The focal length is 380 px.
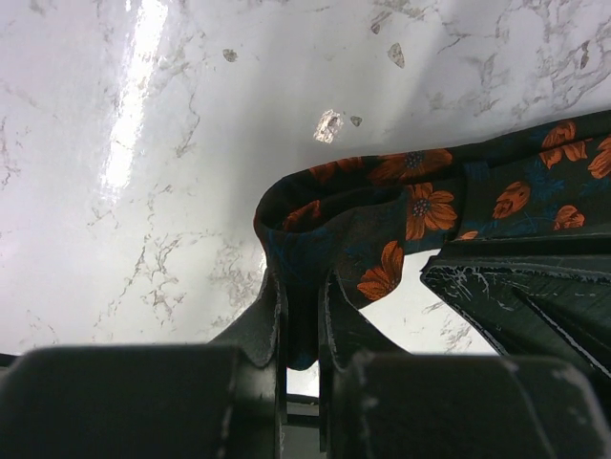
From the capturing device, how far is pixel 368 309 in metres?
0.239

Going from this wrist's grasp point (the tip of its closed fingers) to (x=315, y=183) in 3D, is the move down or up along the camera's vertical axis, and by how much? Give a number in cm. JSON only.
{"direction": "up", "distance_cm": 4.1}

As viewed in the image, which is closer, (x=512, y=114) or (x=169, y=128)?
(x=169, y=128)

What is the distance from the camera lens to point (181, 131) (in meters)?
0.166

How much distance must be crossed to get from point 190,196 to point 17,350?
131mm

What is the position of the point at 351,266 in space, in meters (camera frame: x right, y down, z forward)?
(0.017, 0.015, 0.159)

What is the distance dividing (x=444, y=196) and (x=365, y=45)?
0.083 m

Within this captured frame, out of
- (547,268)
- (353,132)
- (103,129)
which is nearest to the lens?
(547,268)

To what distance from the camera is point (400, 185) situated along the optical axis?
18.5 centimetres

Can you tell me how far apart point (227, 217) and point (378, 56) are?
0.343 ft

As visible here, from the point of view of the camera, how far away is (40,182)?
0.164 metres

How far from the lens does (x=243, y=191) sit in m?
0.185

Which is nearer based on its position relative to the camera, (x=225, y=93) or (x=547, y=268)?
(x=547, y=268)

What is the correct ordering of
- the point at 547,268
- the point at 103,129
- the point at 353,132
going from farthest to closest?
1. the point at 353,132
2. the point at 103,129
3. the point at 547,268

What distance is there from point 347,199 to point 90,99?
0.384ft

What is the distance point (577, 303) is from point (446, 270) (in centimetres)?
4.4

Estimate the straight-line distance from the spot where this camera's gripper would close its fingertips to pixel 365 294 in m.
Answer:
0.031

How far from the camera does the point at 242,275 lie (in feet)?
0.682

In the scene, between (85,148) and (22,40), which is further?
(85,148)

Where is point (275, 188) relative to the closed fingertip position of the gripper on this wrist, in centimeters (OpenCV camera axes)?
(-1.5, -3.8, 2.6)

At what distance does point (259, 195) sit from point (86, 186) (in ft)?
0.257

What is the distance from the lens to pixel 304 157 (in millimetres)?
183

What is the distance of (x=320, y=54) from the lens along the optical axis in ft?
0.535

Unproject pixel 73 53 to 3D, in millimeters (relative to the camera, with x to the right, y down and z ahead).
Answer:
(-93, -69, 144)

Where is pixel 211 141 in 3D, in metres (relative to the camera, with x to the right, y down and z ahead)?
(-0.045, -0.041, 0.170)

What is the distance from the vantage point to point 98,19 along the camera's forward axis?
0.462 ft

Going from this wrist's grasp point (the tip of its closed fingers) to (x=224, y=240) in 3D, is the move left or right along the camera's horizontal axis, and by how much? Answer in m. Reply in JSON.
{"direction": "left", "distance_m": 0.043}
